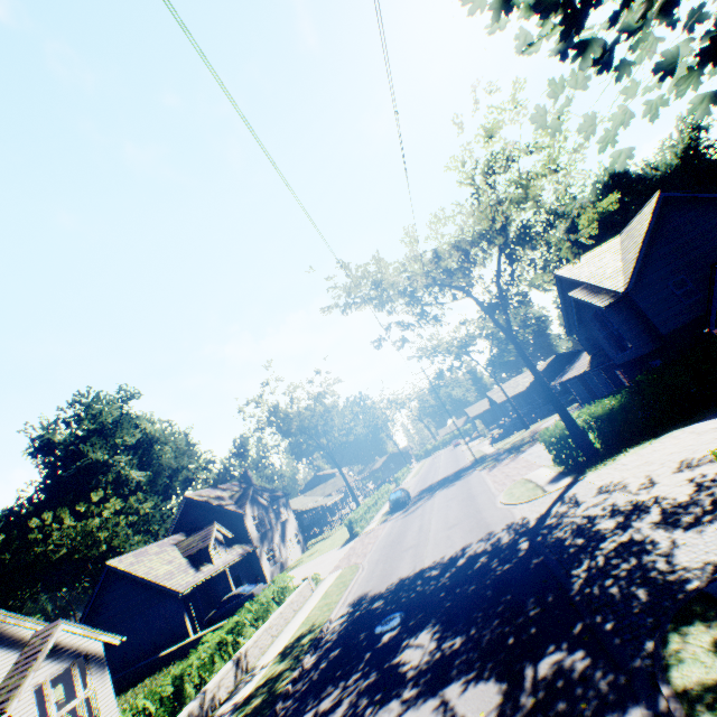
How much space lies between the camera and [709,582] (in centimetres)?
656

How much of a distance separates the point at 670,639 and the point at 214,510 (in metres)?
38.4

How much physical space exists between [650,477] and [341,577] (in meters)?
16.6

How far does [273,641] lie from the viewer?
16.2 metres

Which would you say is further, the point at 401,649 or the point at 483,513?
the point at 483,513

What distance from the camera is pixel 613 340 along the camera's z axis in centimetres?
2619

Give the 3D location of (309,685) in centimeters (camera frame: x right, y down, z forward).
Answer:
(-148, 990, 1087)

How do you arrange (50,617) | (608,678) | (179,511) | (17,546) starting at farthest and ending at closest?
(50,617) > (17,546) > (179,511) > (608,678)

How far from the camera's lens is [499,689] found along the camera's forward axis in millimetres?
6820

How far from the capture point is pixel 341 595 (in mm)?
17656

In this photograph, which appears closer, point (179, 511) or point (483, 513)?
point (483, 513)

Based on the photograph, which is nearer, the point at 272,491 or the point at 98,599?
the point at 98,599

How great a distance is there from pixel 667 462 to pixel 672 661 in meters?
10.0

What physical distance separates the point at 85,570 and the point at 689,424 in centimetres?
6488

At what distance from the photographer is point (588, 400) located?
36969 mm

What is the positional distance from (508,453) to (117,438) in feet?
188

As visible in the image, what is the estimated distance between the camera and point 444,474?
45.1 meters

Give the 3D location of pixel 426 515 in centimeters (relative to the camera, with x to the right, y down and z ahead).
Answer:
(493, 1144, 2606)

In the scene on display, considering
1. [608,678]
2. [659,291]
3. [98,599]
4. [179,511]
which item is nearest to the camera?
[608,678]

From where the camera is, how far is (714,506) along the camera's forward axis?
8.91 m

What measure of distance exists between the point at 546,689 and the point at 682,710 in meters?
2.16

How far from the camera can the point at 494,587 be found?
10.7 metres

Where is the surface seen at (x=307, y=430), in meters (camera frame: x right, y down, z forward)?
(-8.13, 11.52, 57.16)
